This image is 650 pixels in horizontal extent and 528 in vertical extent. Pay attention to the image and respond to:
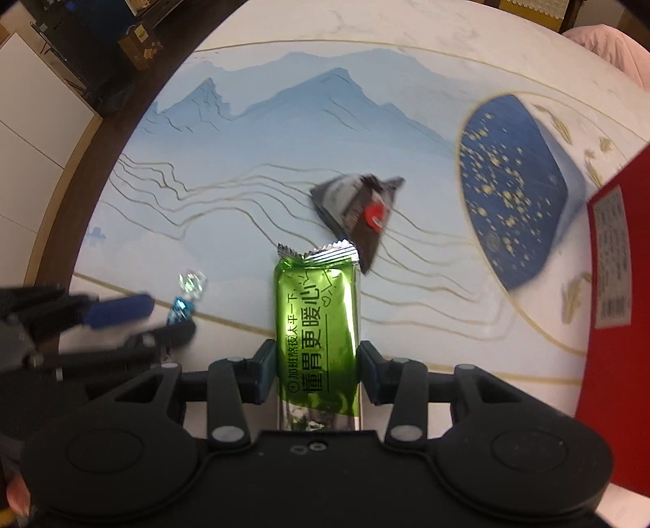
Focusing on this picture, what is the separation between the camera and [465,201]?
0.187 metres

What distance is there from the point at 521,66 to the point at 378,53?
0.166 m

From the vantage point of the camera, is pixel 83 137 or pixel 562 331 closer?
pixel 562 331

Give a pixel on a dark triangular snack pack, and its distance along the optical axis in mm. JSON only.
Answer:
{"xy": [358, 207], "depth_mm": 159}

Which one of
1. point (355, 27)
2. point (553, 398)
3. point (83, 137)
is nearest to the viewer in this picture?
point (553, 398)

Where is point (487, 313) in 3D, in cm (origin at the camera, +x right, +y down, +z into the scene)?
(10.5, 2.3, 16.8)

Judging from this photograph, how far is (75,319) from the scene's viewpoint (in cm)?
14.2

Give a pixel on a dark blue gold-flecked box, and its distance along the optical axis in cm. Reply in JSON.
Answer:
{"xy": [512, 195], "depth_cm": 18.4}

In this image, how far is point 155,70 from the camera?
4.638ft

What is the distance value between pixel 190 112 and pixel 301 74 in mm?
112

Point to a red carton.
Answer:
(617,305)

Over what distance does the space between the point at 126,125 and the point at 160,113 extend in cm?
155.7

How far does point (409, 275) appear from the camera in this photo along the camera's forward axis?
0.181 metres

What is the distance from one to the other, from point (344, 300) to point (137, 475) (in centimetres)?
11.9

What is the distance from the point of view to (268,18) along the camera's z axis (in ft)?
0.906

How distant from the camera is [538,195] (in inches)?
7.13

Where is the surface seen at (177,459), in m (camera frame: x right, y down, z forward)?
(-0.027, 0.034, 0.045)

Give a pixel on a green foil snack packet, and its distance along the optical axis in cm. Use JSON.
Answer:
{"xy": [317, 317], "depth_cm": 14.4}

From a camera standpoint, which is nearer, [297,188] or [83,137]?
[297,188]

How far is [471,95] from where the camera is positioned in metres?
0.210

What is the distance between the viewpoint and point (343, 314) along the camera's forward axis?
14.4 cm
